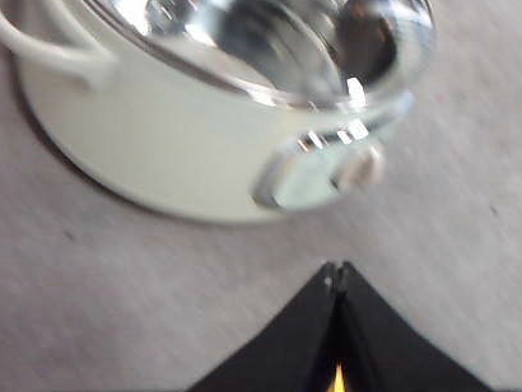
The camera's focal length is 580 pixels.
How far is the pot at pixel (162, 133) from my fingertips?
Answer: 19.7 centimeters
